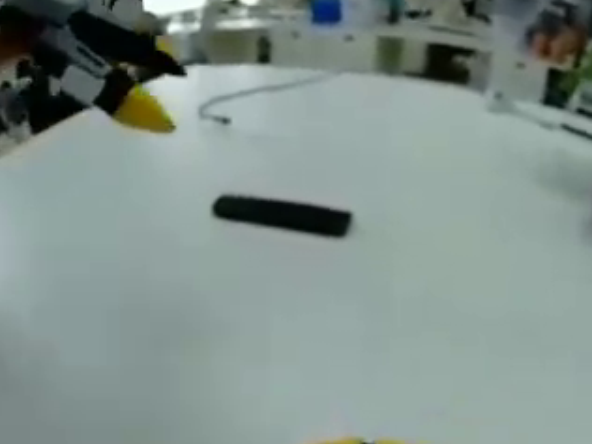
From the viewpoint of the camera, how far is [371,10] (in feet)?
9.717

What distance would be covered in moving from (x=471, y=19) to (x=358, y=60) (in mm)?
1641

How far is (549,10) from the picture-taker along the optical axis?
2.302 m

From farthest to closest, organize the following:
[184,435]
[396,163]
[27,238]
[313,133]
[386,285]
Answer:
[313,133], [396,163], [27,238], [386,285], [184,435]

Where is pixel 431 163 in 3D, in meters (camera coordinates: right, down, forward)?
(0.193, -0.086, 0.543)

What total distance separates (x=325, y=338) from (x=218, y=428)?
4.11 inches

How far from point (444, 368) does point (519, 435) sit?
0.243 ft

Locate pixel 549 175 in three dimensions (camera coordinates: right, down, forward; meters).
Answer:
(0.388, -0.080, 0.521)

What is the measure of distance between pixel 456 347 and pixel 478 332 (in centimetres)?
2.7

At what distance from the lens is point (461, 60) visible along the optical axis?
3.019m

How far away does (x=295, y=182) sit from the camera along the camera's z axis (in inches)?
19.50

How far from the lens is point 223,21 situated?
9.052 ft

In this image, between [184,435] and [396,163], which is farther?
[396,163]

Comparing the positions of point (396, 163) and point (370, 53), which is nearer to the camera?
point (396, 163)

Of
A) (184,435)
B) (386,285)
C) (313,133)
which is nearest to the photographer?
(184,435)

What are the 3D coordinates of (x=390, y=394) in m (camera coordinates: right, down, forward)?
(0.060, 0.114, 0.239)

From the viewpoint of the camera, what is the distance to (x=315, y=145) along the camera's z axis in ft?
1.965

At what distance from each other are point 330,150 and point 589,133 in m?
0.648

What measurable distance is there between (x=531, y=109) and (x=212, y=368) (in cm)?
96.5

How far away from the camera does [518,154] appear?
583 millimetres

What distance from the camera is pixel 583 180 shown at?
1.676 feet

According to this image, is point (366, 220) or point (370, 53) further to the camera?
point (370, 53)

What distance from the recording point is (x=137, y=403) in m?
0.236
